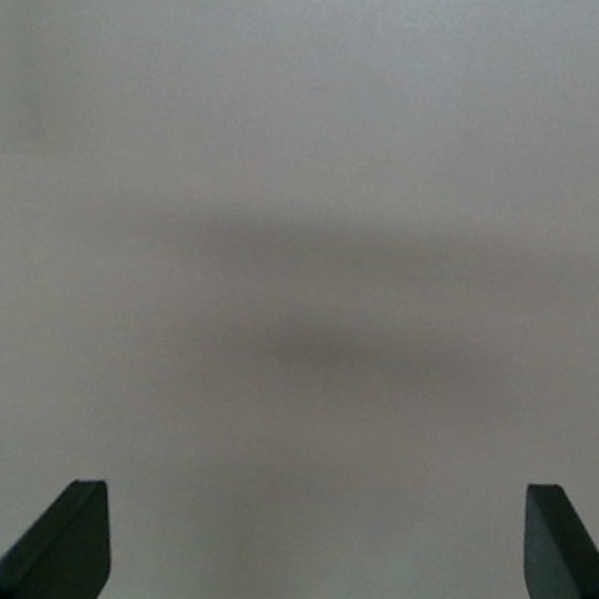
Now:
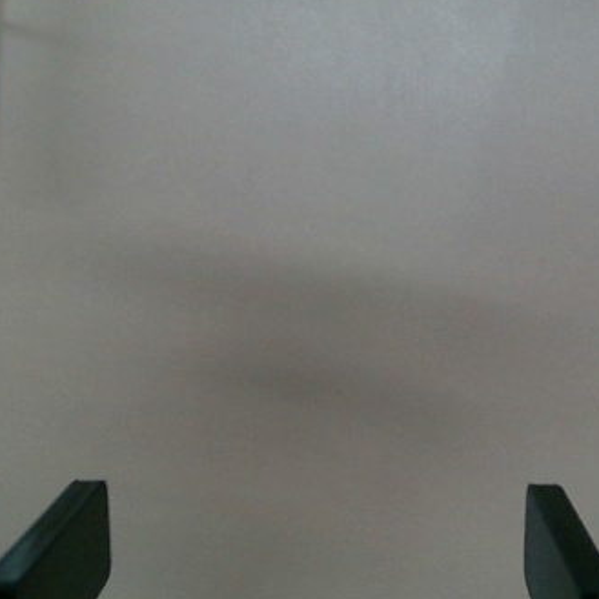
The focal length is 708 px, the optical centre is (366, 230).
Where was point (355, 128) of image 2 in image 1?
[335, 44]
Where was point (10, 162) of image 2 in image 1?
out of view
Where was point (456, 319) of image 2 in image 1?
[452, 238]
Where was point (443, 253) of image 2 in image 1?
[435, 171]
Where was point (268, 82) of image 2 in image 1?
[241, 2]
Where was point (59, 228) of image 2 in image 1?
[43, 169]
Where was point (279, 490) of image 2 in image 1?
[285, 421]
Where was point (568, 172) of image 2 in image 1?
[563, 75]
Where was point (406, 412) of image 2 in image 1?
[408, 336]
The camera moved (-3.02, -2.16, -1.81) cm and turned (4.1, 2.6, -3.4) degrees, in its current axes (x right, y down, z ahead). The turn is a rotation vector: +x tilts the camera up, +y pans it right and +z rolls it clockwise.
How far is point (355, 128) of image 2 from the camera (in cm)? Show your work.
Match in image 1: (335, 44)
Lens distortion: small
Corrected for the turn = (335, 44) rotated by (-4.1, -2.6, 3.4) degrees = (313, 94)
Disparity in x = 313 - 355 = -42 px
Pixels from centre = 313 - 366 = -53 px
Depth = (focal length * move right - pixels from centre * move ahead) / disparity = (708 * (-3.02) - (-53) * (-1.81)) / (-42) = (-2138.16 - 95.93) / (-42) = -2234.09 / (-42) = 53.2 cm
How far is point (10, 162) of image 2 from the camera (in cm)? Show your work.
Match in image 1: out of view, so can't triangulate
Depth ~ 53.9 cm
